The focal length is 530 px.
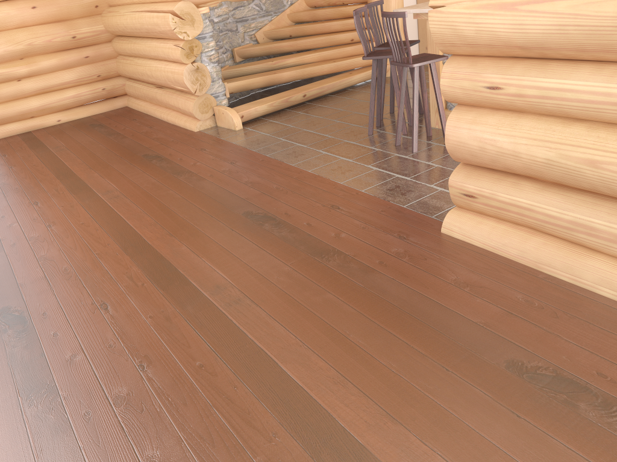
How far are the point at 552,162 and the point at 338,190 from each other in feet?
6.88

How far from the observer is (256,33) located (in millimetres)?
8693

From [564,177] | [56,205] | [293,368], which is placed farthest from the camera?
[56,205]

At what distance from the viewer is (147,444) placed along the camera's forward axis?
2409 mm

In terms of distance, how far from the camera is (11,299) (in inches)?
150

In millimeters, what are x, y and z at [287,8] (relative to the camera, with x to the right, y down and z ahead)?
(-345, -3700, 8879)

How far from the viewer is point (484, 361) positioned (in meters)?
2.58

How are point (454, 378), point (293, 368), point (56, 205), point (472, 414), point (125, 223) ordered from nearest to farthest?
point (472, 414) < point (454, 378) < point (293, 368) < point (125, 223) < point (56, 205)

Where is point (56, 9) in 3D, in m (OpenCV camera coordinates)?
(-4.04, -3.56, 8.57)

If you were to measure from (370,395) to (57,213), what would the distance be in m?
4.00

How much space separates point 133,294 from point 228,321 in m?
0.84

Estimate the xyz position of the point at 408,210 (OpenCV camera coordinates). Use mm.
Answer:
(778, -162, 4171)

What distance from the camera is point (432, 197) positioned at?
14.2 ft

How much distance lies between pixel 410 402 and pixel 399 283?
0.99 meters

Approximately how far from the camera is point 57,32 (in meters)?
8.61

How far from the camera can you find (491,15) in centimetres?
289

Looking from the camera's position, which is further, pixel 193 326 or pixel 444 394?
pixel 193 326

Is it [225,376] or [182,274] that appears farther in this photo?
[182,274]

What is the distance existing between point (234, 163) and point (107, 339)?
118 inches

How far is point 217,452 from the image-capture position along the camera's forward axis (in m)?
2.32

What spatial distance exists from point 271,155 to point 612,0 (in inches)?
154

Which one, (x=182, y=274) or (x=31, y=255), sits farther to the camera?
(x=31, y=255)

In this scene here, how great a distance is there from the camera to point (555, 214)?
3.05 meters
